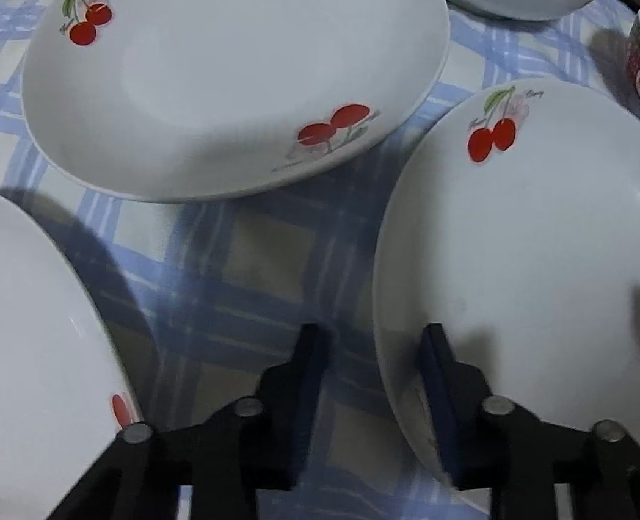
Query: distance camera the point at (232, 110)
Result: 0.140 m, roughly.
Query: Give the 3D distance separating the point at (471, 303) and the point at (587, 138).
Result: Roughly 0.106 m in a straight line.
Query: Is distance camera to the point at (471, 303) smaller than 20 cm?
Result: yes
